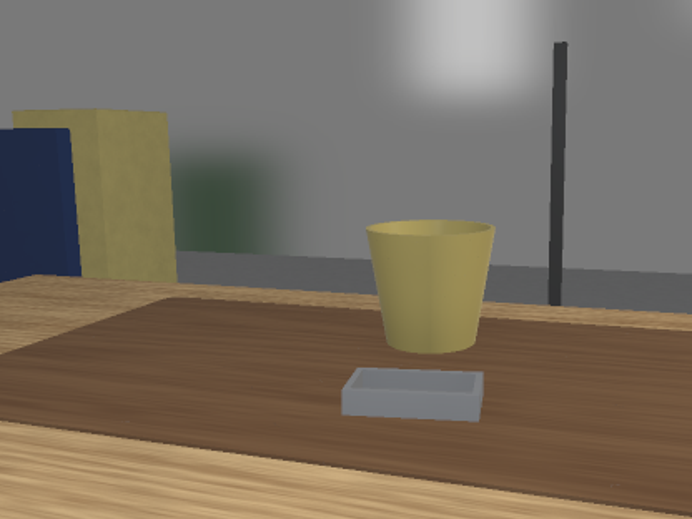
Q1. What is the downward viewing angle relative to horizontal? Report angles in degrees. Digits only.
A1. 10

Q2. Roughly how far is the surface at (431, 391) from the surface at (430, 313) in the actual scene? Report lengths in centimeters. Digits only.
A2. 10.8

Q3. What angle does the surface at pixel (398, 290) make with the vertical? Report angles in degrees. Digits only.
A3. 10

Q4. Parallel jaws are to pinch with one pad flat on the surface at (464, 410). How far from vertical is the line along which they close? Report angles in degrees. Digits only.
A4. 90

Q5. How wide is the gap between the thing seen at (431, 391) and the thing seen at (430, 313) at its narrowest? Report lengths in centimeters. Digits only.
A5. 7.2

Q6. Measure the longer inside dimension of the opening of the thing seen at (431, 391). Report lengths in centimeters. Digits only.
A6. 6.5

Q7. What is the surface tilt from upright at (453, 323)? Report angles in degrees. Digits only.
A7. 10

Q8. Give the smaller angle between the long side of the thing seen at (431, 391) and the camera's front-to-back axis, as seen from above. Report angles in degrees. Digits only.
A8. 76

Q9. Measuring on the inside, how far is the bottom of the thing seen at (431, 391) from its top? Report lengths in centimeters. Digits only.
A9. 1.0

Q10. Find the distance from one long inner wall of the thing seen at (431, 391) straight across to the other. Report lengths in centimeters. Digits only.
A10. 3.1

